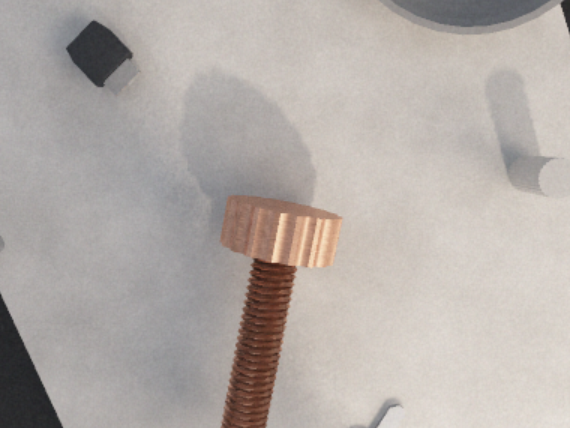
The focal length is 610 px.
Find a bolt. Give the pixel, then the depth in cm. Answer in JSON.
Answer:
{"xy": [266, 305], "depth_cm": 24.9}

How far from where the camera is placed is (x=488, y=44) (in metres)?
0.267

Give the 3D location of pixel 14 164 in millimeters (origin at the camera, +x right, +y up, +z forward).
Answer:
(-121, 22, 270)

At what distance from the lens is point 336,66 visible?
26.7 centimetres

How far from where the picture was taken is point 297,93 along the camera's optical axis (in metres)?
0.268

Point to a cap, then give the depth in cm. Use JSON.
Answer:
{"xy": [545, 176], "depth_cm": 24.2}

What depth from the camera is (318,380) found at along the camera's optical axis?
285 millimetres

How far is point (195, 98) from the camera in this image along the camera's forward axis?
26.8cm

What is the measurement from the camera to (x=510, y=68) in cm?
26.8

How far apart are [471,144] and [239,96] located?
0.344ft

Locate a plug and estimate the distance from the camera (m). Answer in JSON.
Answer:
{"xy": [104, 57], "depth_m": 0.257}

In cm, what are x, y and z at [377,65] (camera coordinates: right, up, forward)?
(4.0, 6.4, 26.7)

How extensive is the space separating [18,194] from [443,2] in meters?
0.201

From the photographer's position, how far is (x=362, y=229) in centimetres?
27.6

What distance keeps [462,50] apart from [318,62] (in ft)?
0.205

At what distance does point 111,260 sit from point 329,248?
0.341ft

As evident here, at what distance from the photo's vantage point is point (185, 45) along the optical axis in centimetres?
26.5
